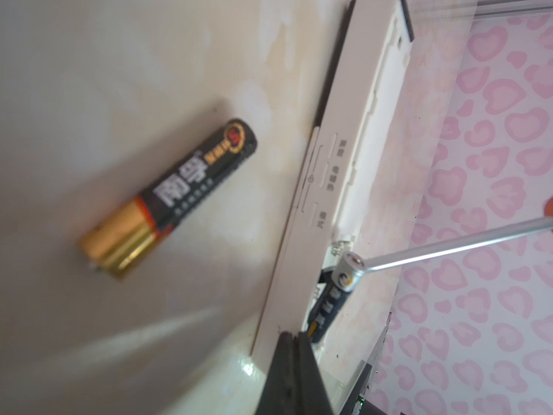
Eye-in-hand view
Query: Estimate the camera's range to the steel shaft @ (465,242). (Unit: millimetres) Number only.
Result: 121
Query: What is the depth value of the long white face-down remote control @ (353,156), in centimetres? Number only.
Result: 9.6
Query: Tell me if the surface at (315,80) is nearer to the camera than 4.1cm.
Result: no
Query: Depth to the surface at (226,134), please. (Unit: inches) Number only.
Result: 2.4
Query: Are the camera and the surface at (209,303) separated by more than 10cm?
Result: no
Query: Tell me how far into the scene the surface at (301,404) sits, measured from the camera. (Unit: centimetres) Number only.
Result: 6.2
